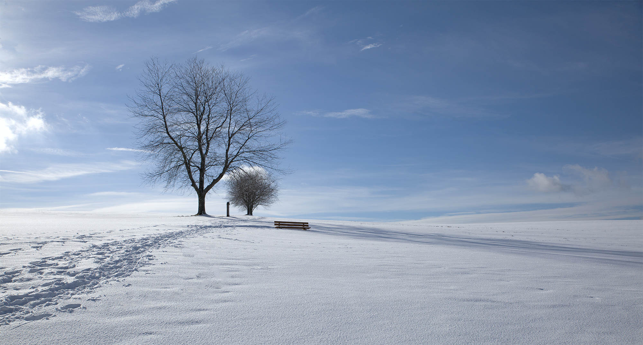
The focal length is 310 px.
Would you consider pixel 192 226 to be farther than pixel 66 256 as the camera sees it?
Yes

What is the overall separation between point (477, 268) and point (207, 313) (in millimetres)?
4611

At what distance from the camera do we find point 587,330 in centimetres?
283

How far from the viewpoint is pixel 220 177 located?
2262 cm

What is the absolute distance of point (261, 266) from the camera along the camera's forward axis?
495cm

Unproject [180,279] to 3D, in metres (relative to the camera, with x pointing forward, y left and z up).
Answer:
(3.98, 1.83, -1.38)

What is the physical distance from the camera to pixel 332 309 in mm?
3043

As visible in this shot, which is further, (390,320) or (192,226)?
(192,226)

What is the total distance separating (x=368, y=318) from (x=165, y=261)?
3.67 meters

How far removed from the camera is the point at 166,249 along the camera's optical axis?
6.12 m

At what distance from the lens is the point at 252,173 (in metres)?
35.3

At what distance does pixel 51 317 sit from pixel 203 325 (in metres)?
1.42

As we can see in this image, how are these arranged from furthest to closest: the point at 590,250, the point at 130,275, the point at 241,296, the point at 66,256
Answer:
the point at 590,250 → the point at 66,256 → the point at 130,275 → the point at 241,296

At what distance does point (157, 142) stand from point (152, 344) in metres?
22.6

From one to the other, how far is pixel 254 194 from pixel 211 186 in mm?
15382

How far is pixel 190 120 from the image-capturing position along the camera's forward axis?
23.0 m

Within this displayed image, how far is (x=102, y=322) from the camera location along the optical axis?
2631mm

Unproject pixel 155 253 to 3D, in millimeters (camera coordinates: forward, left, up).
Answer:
(5680, 3073, -1491)

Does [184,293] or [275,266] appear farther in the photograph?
[275,266]

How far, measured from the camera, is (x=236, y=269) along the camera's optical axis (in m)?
4.63

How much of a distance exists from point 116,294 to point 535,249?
10.9m

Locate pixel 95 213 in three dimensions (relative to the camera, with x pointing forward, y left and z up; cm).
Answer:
(2289, 1689, -306)

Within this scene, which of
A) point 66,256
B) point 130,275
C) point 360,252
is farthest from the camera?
point 360,252
